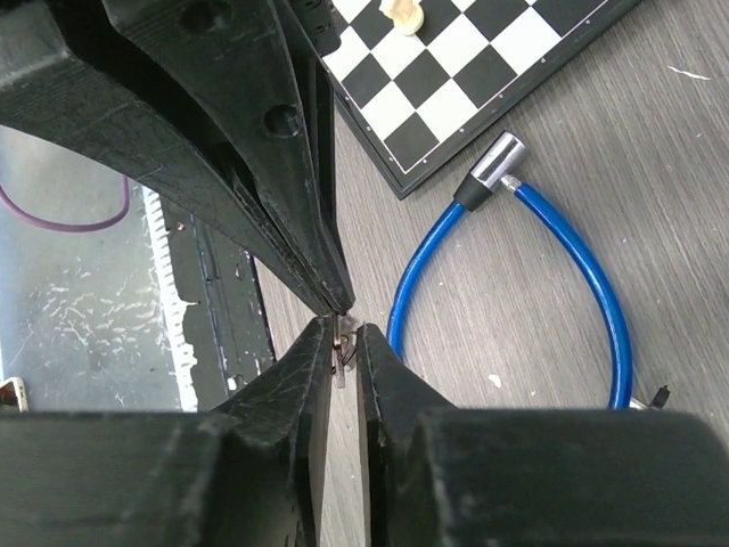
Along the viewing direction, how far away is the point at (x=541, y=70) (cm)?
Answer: Looks like 34.6 centimetres.
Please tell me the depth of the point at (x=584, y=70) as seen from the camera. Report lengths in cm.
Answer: It's 35.2 centimetres away.
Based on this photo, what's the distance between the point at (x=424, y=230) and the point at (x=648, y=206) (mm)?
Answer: roughly 158 millimetres
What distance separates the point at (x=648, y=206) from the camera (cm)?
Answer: About 32.8 centimetres from the camera.
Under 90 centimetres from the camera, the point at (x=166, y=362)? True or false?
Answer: true
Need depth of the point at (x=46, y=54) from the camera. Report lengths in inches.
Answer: It's 2.9 inches away.
